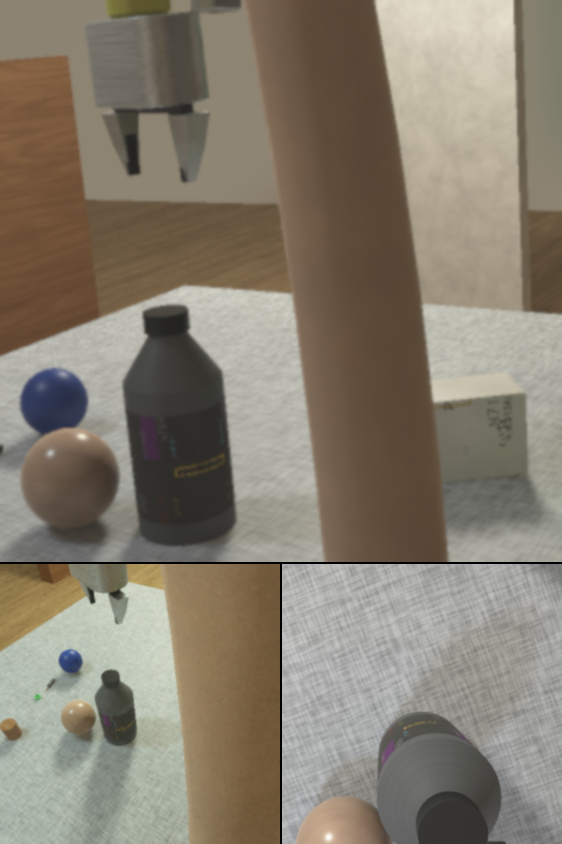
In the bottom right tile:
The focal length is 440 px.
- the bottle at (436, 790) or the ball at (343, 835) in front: bottle
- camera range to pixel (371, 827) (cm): 29
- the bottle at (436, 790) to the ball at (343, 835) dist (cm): 10
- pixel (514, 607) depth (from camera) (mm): 331
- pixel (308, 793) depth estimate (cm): 33
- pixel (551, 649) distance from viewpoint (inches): 13
